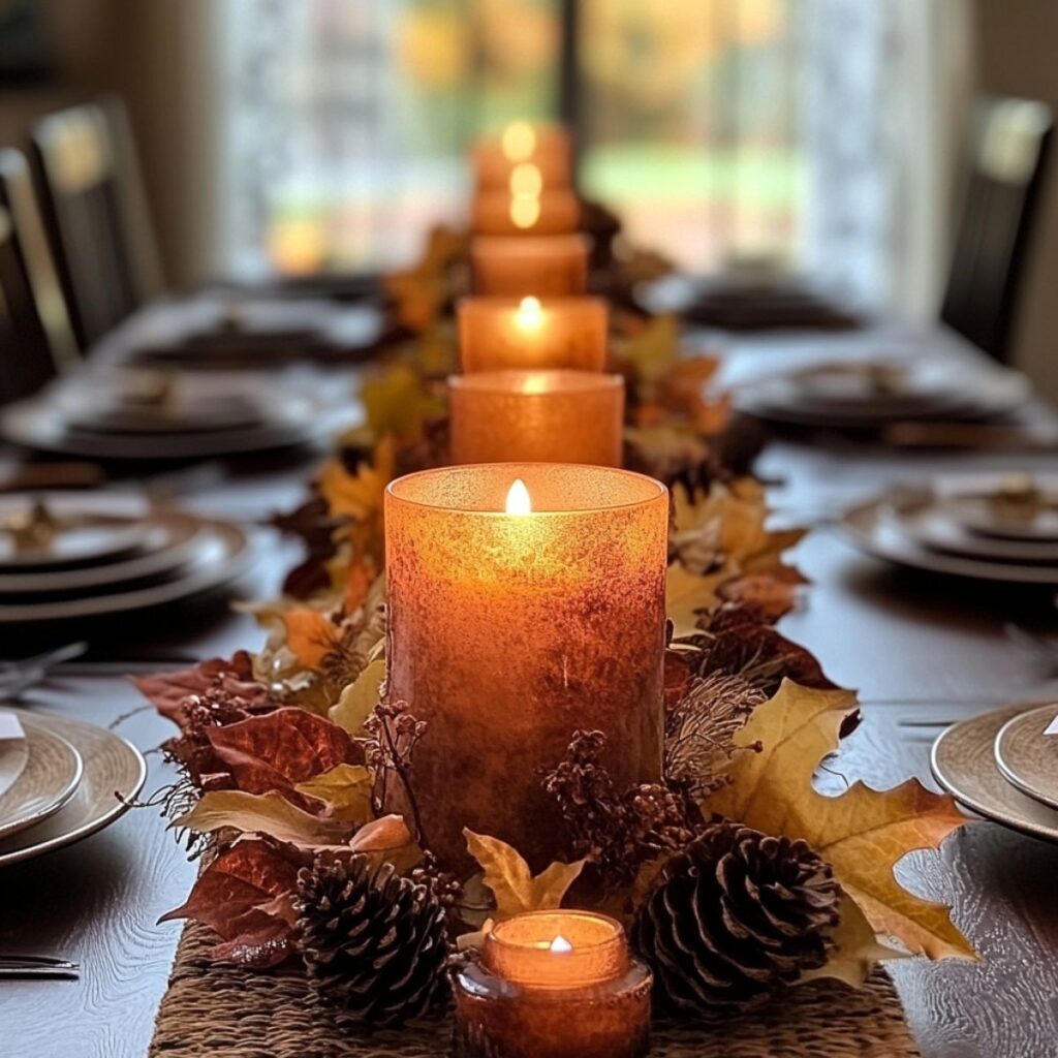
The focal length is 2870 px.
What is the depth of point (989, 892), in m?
1.200
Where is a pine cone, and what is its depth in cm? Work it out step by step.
Position in the image: (736, 919)
Opposite edges: (653, 967), (829, 866)
Size in pixels = sqrt((829 - 653)^2 + (967 - 866)^2) = 203 px
Actual size ≈ 7.3 cm
Distance from the camera = focal length * actual size / size in pixels = 2870 * 7.3 / 203 = 103.2 cm
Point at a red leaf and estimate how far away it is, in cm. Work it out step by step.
Position in the image: (281, 750)
Opposite edges: (215, 752), (358, 748)
Size in pixels = sqrt((358 - 215)^2 + (752 - 748)^2) = 143 px
Actual size ≈ 5.7 cm
Distance from the camera = focal length * actual size / size in pixels = 2870 * 5.7 / 143 = 114.4 cm
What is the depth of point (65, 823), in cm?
124.0
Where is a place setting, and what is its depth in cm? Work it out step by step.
Position in the image: (883, 394)
Opposite edges: (736, 398), (1027, 390)
Size in pixels = sqrt((1027 - 736)^2 + (398 - 390)^2) = 291 px
Actual size ≈ 26.3 cm
Distance from the camera = focal length * actual size / size in pixels = 2870 * 26.3 / 291 = 259.4 cm
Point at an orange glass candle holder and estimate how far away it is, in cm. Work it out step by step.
Position in the image: (524, 638)
Opposite edges: (470, 870), (549, 464)
Size in pixels = sqrt((549 - 470)^2 + (870 - 464)^2) = 414 px
Actual size ≈ 15.4 cm
Distance from the camera = focal length * actual size / size in pixels = 2870 * 15.4 / 414 = 106.8 cm
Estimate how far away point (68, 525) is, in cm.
192.2
